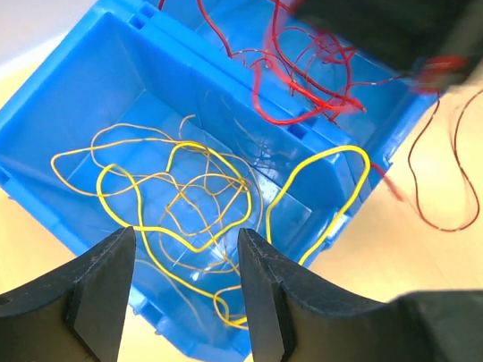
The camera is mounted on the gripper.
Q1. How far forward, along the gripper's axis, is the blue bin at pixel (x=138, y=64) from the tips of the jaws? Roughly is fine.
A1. 19 cm

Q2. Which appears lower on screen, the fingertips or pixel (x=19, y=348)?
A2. pixel (x=19, y=348)

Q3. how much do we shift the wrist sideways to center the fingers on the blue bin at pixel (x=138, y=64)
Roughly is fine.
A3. 5 cm to the left

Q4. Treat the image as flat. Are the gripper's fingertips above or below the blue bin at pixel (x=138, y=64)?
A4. below

